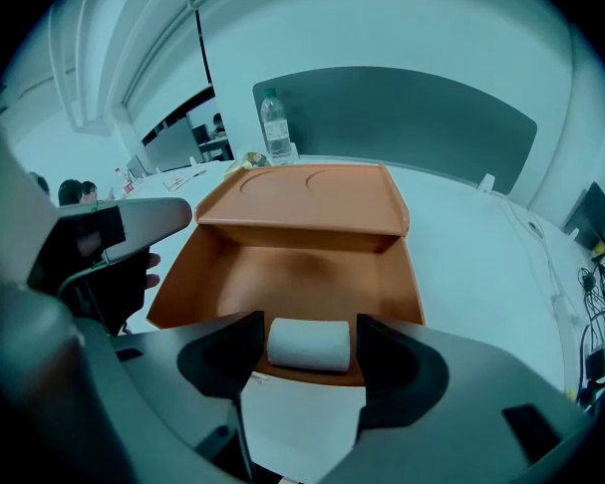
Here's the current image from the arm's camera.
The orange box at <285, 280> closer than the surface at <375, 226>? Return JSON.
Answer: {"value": false}
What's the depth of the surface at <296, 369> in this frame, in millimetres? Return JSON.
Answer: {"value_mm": 100}
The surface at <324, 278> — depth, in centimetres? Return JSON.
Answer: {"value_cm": 18}
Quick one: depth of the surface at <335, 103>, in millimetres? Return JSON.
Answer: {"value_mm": 307}
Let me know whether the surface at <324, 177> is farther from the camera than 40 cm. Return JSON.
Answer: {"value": false}
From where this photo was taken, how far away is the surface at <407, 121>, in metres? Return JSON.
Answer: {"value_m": 0.27}
